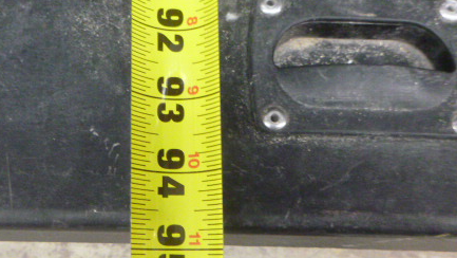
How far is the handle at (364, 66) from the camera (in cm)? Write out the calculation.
Edge pixels: (273, 60), (455, 68)
True size ≈ 7.0 cm
Size in pixels = √((455 − 273)² + (68 − 60)²) = 182 px
Focal length ≈ 490 px
Depth = focal length × true size / size in pixels = 490 × 7.0 / 182 = 18.8 cm
